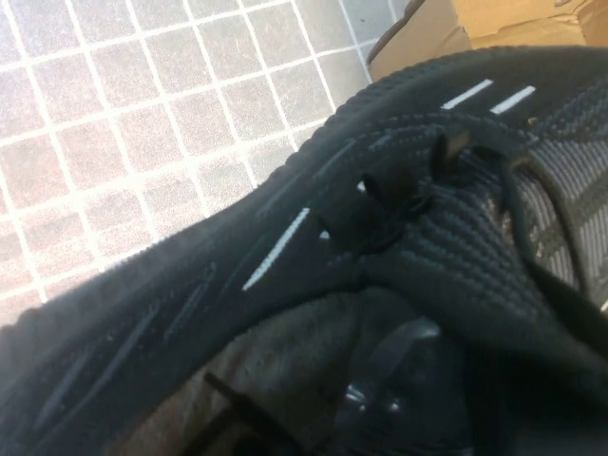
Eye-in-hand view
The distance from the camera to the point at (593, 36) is 49 cm.
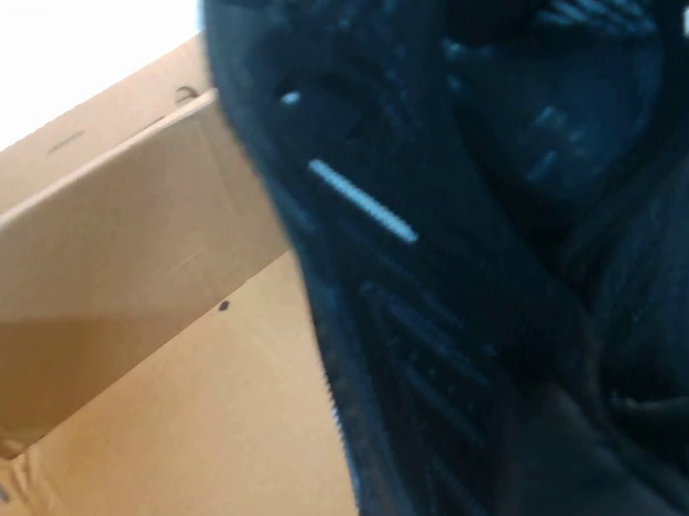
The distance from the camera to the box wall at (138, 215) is 34 cm.
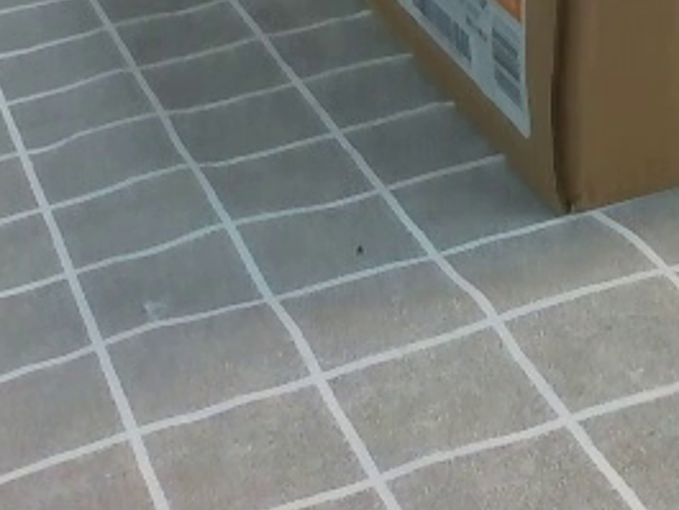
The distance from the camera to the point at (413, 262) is 43 cm.
